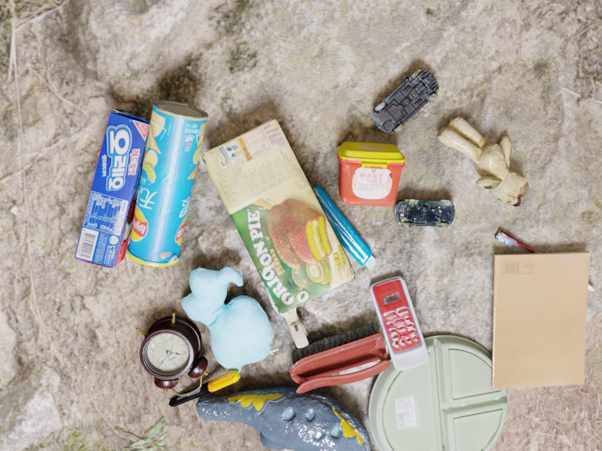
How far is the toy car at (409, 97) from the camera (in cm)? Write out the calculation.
Endpoints: (376, 126), (433, 76)
Real span ~ 10.6 cm
Span in the image = sqrt((433 - 376)**2 + (126 - 76)**2) = 76 px
Focal length ~ 580 px
Depth = focal length * real span / span in the image = 580 * 10.6 / 76 = 80.9 cm
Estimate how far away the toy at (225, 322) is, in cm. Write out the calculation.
Endpoints: (197, 268), (257, 361)
Real span ~ 16.1 cm
Span in the image = sqrt((257 - 197)**2 + (361 - 268)**2) = 111 px
Depth = focal length * real span / span in the image = 580 * 16.1 / 111 = 84.1 cm
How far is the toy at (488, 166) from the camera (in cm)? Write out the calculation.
Endpoints: (450, 119), (521, 202)
Real span ~ 15.6 cm
Span in the image = sqrt((521 - 450)**2 + (202 - 119)**2) = 109 px
Depth = focal length * real span / span in the image = 580 * 15.6 / 109 = 83.0 cm
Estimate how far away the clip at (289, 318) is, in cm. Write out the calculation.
Endpoints: (270, 295), (300, 348)
Real span ~ 8.9 cm
Span in the image = sqrt((300 - 270)**2 + (348 - 295)**2) = 61 px
Depth = focal length * real span / span in the image = 580 * 8.9 / 61 = 84.6 cm
